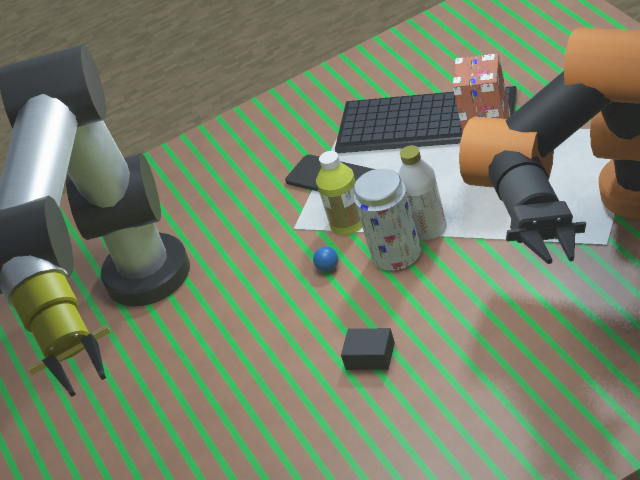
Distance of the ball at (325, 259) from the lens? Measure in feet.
about 7.6 ft
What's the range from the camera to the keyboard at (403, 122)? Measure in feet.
about 8.3 ft
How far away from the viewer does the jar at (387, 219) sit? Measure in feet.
about 7.3 ft
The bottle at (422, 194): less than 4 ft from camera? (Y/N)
N
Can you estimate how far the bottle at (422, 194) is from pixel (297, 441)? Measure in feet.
about 1.4 ft
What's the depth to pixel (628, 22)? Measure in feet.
about 8.6 ft
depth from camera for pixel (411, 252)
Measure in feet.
about 7.5 ft
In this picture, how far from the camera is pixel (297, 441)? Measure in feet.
about 6.8 ft
